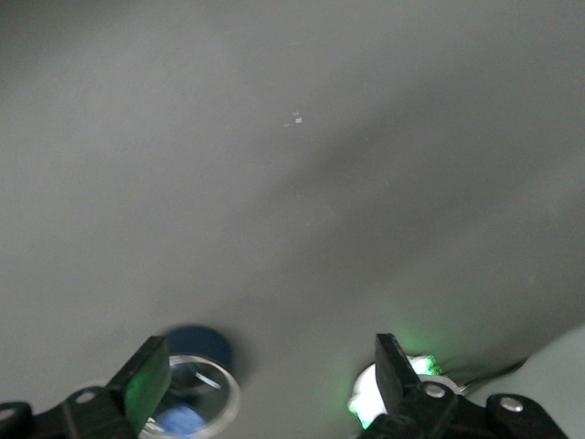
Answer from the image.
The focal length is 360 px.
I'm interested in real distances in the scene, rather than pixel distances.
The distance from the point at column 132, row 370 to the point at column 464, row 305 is 72.6 cm.
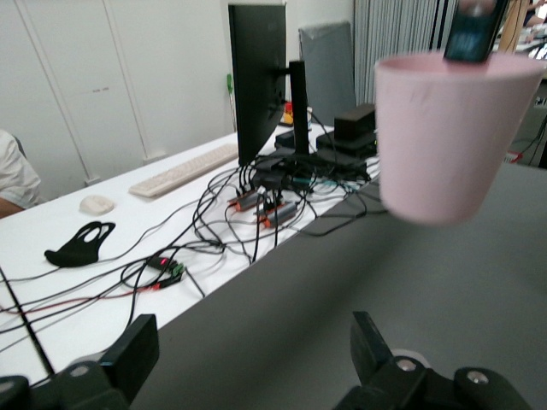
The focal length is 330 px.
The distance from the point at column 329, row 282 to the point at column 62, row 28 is 195.9 cm.
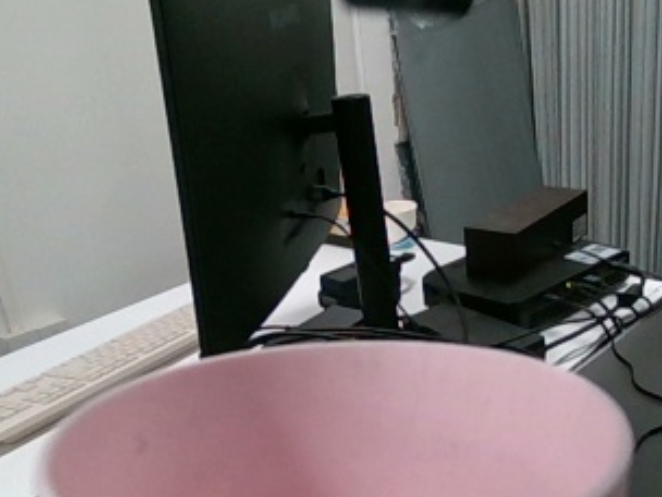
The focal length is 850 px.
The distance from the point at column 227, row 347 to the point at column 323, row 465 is 65.7 cm.
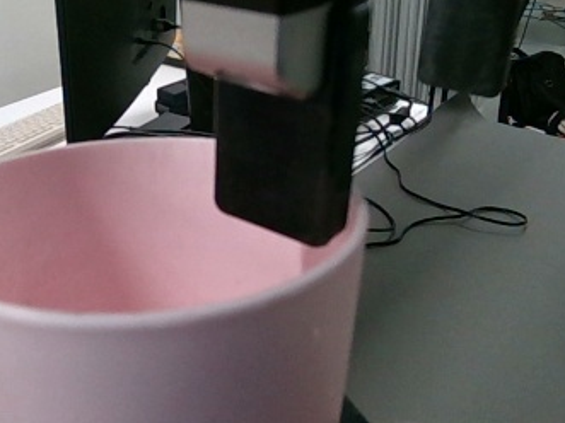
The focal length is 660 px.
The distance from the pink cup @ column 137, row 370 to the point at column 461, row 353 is 64.6 cm.
